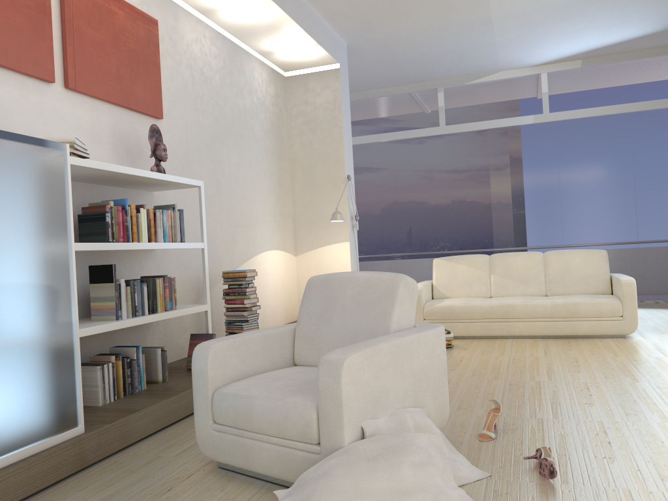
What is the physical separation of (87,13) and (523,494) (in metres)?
3.84

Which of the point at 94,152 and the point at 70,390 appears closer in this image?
the point at 70,390

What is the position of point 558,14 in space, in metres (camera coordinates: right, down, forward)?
(2.60, -2.74, 6.72)

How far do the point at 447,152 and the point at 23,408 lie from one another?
1351cm

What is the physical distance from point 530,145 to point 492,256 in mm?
2977

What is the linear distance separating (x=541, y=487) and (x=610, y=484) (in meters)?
0.27

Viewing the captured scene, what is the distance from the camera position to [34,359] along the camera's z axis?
2.54 m

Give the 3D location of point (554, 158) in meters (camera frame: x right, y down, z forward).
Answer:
(3.28, -1.38, 8.62)

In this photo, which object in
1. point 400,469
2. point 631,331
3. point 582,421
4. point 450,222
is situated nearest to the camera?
point 400,469

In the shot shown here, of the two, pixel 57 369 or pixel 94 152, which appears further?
pixel 94 152

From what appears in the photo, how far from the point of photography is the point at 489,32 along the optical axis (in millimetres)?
7176

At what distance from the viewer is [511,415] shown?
3.23m

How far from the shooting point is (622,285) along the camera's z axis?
549 cm

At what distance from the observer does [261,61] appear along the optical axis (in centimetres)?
655

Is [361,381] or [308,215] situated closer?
[361,381]

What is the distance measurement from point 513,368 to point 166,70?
12.0 feet

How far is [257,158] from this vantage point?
6300mm

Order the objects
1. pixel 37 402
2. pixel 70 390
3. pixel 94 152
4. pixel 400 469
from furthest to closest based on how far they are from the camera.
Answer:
1. pixel 94 152
2. pixel 70 390
3. pixel 37 402
4. pixel 400 469

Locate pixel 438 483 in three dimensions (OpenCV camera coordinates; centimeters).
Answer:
(38, 84, 209)

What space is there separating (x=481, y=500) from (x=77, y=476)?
1807 mm

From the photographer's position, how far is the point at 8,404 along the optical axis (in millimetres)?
2400

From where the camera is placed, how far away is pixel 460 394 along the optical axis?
147 inches

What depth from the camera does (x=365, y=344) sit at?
2397 millimetres
